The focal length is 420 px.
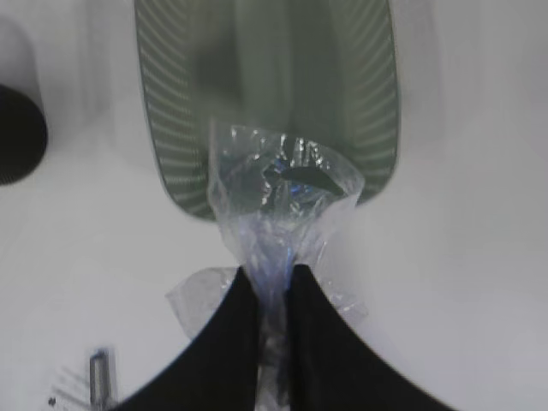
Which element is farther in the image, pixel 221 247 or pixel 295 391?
pixel 221 247

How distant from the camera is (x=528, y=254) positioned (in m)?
0.34

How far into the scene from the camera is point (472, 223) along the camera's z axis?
0.34m

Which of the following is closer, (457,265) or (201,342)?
(201,342)

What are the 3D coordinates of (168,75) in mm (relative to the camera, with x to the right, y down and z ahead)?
(-78, -82, 305)

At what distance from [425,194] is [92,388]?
1.008 ft

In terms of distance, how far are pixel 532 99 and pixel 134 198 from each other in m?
0.33

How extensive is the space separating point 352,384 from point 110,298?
1.067 ft

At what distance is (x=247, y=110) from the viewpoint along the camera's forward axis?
34.1 cm

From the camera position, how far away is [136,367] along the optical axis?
34.6cm

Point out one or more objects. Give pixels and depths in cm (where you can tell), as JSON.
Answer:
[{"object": "green basket", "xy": [360, 103], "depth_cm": 32.8}, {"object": "plastic sheet", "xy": [276, 193]}]

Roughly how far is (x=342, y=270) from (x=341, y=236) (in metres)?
0.03

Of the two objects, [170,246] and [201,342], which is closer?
[201,342]

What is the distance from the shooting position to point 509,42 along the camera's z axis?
0.34 meters

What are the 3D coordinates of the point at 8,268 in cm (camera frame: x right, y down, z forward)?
(-22.2, 6.6, 35.2)

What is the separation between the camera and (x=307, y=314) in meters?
0.09

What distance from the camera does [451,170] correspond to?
34.1 centimetres

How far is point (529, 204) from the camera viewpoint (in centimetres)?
33.8
